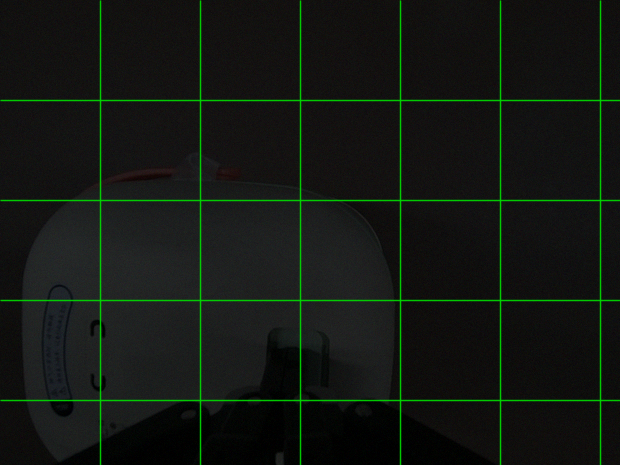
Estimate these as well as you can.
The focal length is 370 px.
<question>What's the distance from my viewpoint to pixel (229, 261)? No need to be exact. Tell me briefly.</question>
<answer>Approximately 0.16 m.</answer>
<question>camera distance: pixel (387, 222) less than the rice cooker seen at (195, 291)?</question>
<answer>No.</answer>
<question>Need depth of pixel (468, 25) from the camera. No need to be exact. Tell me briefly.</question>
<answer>It's about 0.30 m away.</answer>
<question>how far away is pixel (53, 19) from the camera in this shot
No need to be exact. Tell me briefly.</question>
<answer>Close to 0.37 m.</answer>
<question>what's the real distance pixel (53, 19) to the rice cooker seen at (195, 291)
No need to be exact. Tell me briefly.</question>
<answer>Somewhere around 0.38 m.</answer>
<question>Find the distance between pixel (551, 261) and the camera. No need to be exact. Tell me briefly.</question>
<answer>Its depth is about 0.30 m.</answer>
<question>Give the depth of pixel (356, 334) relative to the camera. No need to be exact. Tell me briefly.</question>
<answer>That's 0.16 m.</answer>
